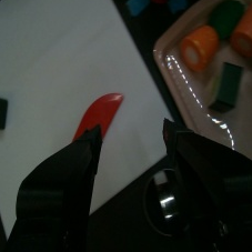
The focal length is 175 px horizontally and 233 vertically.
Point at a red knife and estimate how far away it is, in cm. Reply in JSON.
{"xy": [98, 115], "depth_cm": 24.9}
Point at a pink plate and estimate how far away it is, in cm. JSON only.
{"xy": [198, 73], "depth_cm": 23.5}
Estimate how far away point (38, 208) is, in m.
0.07
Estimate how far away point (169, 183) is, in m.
0.20
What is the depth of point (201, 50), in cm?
20.1
